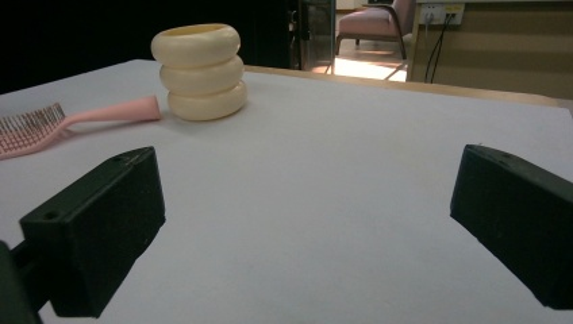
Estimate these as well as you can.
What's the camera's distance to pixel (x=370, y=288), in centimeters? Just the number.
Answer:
15.5
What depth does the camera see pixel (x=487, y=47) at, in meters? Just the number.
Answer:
1.234
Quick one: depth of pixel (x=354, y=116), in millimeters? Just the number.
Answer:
339
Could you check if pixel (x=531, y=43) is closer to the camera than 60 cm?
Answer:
no
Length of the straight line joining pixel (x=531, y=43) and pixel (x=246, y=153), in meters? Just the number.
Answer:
1.398
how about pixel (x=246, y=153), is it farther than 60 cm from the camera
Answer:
no
